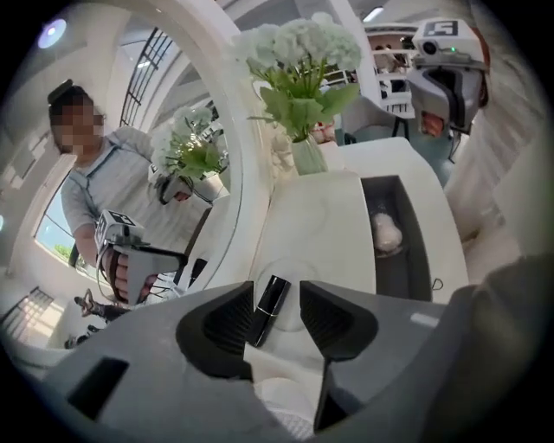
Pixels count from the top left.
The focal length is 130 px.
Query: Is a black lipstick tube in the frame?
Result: yep
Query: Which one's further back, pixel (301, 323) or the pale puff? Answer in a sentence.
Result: The pale puff is deeper.
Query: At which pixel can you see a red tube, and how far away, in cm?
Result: I can't tell, because I don't see any red tube.
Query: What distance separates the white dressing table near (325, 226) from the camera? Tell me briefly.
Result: 15.7 cm or so.
